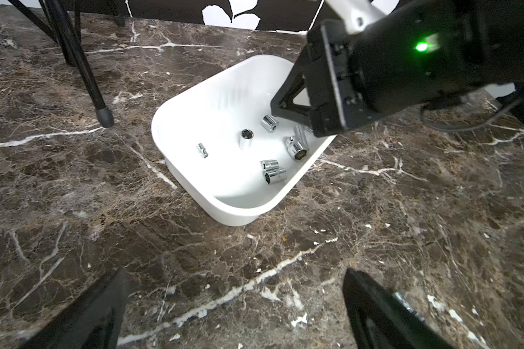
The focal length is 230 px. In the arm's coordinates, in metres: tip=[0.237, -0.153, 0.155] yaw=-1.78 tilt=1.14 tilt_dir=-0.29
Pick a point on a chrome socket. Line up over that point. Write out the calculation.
Chrome socket: at (269, 123)
Where the gripper would land: (210, 313)
Offset right in the picture ~ 0.071 m
Offset up in the picture ~ 0.225 m
Picture right, in the arm's axes = (cos(yaw), sin(yaw)) = (cos(-1.78), sin(-1.78)) = (-0.208, -0.978)
Picture up, in the arm's axes = (-sin(yaw), cos(yaw)) = (0.978, -0.208)
Move = offset right * picture right + offset up * picture up = 0.071 * (-0.208, -0.978) + 0.225 * (0.978, -0.208) = (0.205, -0.116) m
Goal = tip + move = (0.237, -0.153) + (0.205, -0.116) = (0.442, -0.269) m
Distance to move = sqrt(0.205**2 + (-0.116)**2) = 0.236 m
Lined up before the move (within 0.02 m)? 0.236 >= 0.02, so no
